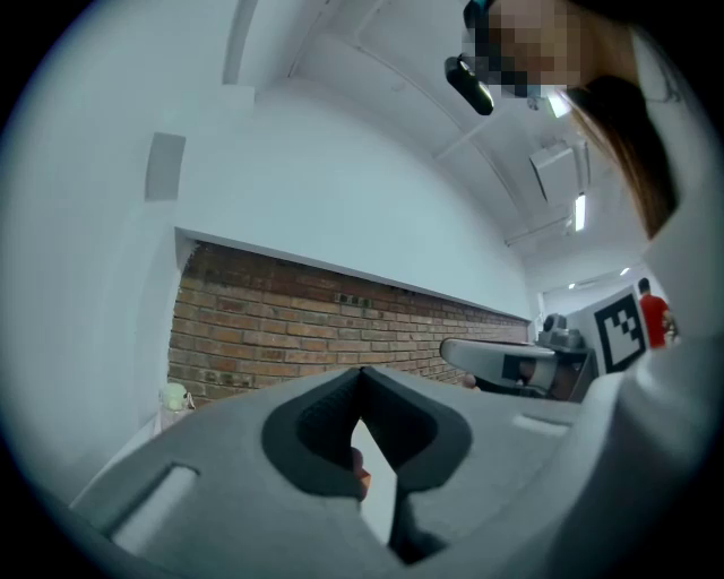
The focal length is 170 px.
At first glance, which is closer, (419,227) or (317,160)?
(317,160)

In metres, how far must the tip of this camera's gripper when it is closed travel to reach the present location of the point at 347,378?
0.02

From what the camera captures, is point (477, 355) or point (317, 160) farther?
point (317, 160)

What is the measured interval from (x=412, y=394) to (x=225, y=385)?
777mm

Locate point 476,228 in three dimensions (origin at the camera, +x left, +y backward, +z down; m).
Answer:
(-1.417, -1.802, -0.718)

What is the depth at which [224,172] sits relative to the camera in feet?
1.69

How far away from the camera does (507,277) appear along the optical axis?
2193 millimetres

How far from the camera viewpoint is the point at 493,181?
1.90 metres

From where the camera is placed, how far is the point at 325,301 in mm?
806

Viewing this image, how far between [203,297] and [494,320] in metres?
2.79

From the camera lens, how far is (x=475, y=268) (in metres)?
1.50

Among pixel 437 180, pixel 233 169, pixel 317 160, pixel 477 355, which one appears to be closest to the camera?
pixel 477 355

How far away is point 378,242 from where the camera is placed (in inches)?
34.13

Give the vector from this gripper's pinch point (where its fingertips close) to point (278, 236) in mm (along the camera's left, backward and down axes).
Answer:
(325, -497, -249)

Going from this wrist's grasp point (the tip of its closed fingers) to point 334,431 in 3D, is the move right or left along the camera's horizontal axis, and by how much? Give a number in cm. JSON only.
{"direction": "left", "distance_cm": 2.3}

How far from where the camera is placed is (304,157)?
0.74 meters

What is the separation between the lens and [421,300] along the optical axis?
3.812ft

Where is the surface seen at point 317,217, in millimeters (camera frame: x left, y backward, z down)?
(194, -712, -309)

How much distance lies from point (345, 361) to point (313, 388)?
77.8cm

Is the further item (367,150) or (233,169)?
(367,150)

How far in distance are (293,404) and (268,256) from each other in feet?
2.55

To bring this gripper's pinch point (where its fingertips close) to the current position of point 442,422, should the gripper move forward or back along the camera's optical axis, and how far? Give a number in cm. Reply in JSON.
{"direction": "back", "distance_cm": 5.9}

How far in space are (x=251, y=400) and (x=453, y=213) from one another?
1895mm

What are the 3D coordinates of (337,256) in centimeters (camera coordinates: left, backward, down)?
(10.1, -72.6, -13.6)

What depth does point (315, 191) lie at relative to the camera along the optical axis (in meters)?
0.73

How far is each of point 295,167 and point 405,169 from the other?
0.95 metres

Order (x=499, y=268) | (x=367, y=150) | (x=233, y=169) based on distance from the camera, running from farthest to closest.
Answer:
1. (x=499, y=268)
2. (x=367, y=150)
3. (x=233, y=169)
